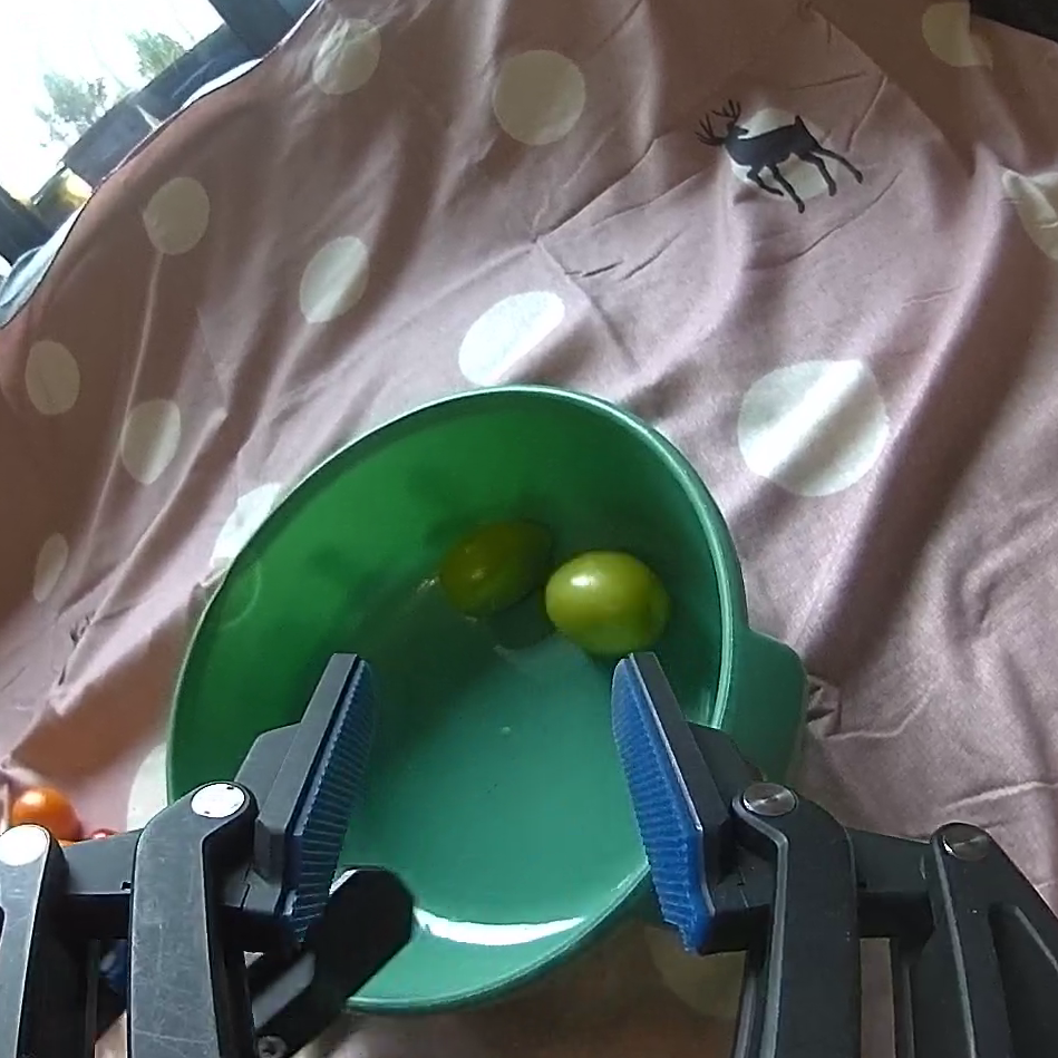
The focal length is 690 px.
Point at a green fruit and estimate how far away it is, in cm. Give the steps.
Location: (603, 602)
Edges: (545, 604), (669, 604)
Apparent size = 669 − 545 = 124 px
Real size ≈ 4.3 cm
Distance from the camera = focal length × real size ÷ apparent size = 690 × 4.3 ÷ 124 = 23.9 cm
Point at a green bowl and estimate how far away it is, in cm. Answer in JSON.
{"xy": [492, 803], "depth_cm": 23.5}
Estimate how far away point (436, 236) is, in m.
0.460
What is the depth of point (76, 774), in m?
0.378
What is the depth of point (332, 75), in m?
0.469
